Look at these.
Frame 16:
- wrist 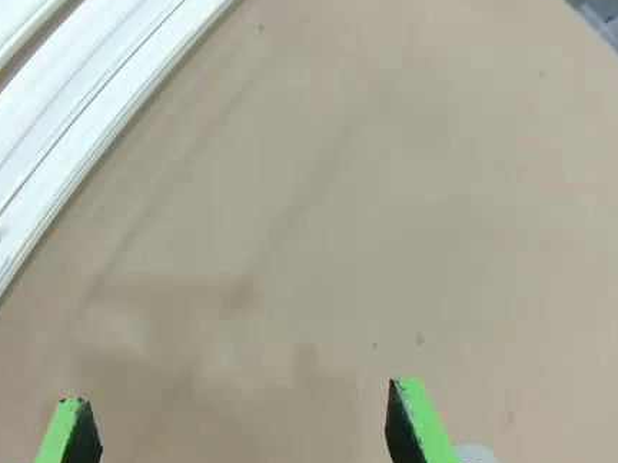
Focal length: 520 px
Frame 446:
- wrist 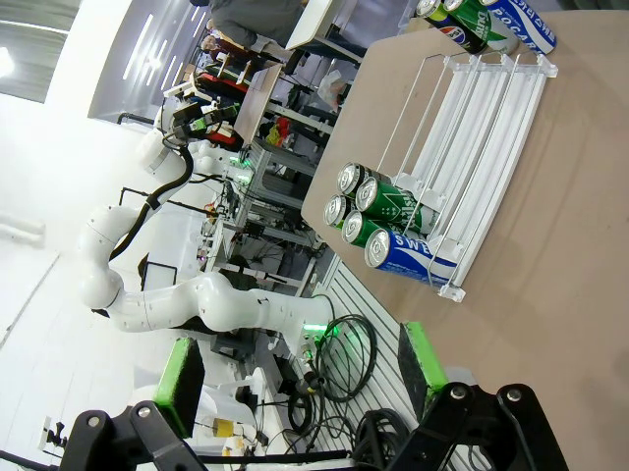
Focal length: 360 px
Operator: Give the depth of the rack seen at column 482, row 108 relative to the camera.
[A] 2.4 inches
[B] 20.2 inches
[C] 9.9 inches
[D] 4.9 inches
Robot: B
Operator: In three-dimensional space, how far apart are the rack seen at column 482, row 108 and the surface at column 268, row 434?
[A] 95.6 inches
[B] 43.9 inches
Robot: B
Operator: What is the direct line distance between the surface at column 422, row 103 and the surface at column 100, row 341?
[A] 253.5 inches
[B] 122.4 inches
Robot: B
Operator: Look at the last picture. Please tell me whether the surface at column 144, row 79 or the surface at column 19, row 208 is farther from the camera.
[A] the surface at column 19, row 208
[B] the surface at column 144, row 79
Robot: B
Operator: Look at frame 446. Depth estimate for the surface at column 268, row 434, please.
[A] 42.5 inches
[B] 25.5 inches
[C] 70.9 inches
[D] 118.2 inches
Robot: A
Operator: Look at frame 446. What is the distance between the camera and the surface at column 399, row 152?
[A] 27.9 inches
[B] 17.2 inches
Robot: A
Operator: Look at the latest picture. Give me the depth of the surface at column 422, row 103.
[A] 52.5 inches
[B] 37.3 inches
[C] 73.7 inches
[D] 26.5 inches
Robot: D
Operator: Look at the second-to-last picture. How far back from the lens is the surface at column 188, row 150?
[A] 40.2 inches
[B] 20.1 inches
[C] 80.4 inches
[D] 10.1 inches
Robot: D
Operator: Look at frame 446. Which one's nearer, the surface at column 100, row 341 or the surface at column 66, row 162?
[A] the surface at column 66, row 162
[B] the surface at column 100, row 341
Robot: B
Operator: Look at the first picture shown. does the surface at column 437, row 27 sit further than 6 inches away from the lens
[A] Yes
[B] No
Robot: A
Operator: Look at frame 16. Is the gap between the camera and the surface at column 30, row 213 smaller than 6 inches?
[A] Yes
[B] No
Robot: B
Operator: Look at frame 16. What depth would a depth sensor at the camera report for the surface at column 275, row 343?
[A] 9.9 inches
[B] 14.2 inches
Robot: A
